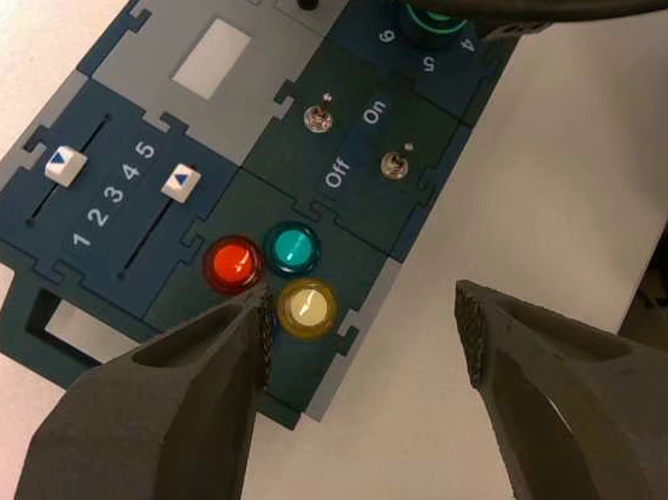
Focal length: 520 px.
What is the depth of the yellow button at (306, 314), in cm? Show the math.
Real span ≈ 3.2 cm
Edges: (306, 278), (306, 339)
Apparent span = 339 − 278 = 61 px
Distance from the camera = focal length × real span ÷ apparent span = 520 × 3.2 ÷ 61 = 27.3 cm
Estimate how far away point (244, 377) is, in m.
0.11
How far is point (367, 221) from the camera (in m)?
0.30
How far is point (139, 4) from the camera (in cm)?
30.5
